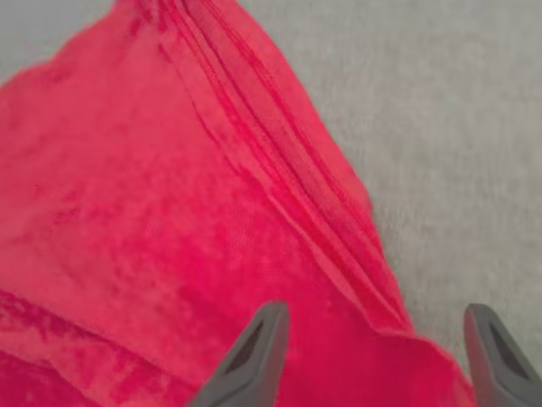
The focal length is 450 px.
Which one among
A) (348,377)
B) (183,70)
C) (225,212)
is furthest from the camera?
(183,70)

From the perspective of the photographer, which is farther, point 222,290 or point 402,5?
point 402,5

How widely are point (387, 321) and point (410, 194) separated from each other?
57 mm

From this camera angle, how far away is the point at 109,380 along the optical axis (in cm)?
17.7

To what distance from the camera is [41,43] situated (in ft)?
0.946

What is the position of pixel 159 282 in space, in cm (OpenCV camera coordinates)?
(-4.3, 3.2, 18.7)

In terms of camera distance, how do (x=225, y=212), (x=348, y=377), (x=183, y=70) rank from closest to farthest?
(x=348, y=377) < (x=225, y=212) < (x=183, y=70)

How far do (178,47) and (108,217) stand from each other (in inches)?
3.54

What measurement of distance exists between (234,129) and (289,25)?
0.243ft

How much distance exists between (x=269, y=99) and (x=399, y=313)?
10.9 centimetres

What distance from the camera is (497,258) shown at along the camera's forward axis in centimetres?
15.8

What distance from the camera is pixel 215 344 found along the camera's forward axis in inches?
6.57

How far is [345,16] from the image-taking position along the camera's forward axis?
231 millimetres

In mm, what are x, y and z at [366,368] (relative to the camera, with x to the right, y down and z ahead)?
(32, 57, 148)

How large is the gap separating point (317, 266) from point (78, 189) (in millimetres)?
116

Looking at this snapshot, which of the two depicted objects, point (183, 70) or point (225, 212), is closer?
point (225, 212)

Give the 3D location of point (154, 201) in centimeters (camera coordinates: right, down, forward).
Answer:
(-4.8, 0.0, 20.4)

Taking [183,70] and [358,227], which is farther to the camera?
[183,70]

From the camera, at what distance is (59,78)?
25.4cm

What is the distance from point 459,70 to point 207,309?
0.151m

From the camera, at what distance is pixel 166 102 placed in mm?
225

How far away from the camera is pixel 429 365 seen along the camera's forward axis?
13.9 centimetres

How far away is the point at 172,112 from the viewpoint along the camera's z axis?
221 millimetres
